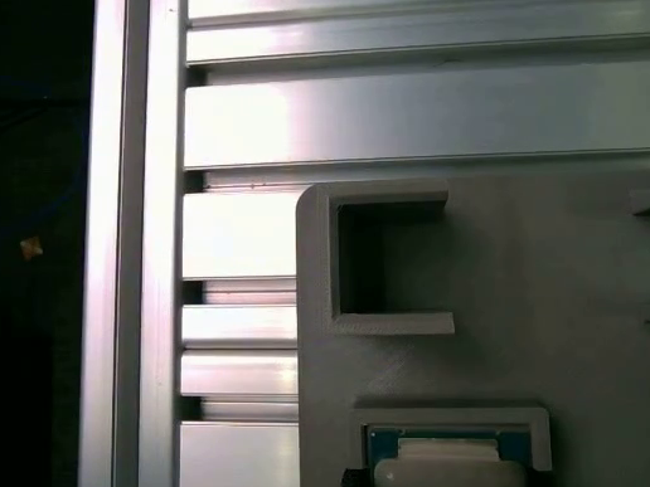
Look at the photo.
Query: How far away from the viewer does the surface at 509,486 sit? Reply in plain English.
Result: The camera is separated from the surface at 509,486 by 130 millimetres.
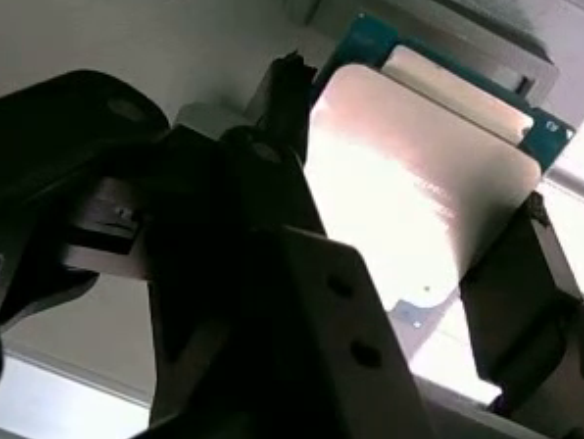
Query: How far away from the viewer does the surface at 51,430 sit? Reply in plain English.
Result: The camera is separated from the surface at 51,430 by 239 millimetres.
